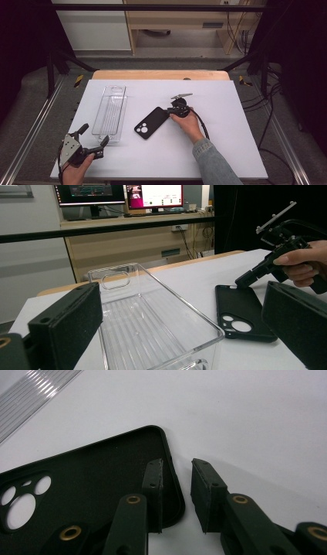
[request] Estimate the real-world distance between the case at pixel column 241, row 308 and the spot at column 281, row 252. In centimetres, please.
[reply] 12.4 cm
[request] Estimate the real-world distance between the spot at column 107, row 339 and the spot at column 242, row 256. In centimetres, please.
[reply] 53.7 cm
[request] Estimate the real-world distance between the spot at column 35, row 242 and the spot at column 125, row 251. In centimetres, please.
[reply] 64.9 cm
